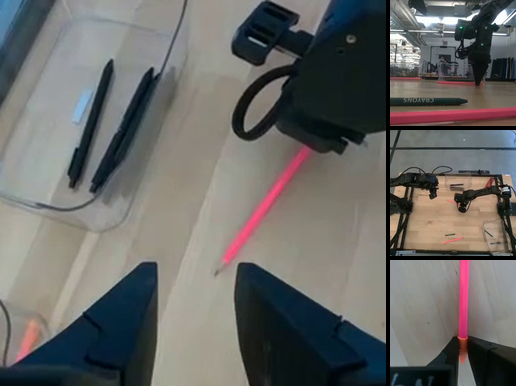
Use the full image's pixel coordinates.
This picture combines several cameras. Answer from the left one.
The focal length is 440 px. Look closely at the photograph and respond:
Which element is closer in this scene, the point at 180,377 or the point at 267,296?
the point at 267,296

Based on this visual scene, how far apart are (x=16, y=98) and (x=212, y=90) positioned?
8.33 inches

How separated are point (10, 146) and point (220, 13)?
26.9 centimetres

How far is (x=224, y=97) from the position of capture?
1.479 feet

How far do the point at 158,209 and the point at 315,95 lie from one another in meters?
0.201

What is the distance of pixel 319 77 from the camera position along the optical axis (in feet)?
0.810

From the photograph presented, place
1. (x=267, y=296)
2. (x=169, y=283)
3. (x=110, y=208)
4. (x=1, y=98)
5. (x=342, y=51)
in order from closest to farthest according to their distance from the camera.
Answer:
(x=267, y=296) < (x=342, y=51) < (x=169, y=283) < (x=110, y=208) < (x=1, y=98)

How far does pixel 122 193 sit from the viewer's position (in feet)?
1.382

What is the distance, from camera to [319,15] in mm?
477

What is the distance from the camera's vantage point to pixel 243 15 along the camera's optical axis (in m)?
0.483

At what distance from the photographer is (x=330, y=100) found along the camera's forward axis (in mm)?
256

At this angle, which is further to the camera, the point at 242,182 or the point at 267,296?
the point at 242,182

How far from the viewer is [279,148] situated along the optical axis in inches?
16.88

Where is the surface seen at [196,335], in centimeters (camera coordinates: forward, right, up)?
(37.4, 0.2, -12.4)

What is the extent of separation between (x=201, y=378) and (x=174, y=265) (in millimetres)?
99

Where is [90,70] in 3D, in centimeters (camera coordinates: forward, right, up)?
(47.0, -11.2, 13.3)

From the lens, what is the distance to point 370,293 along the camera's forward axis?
0.380 meters
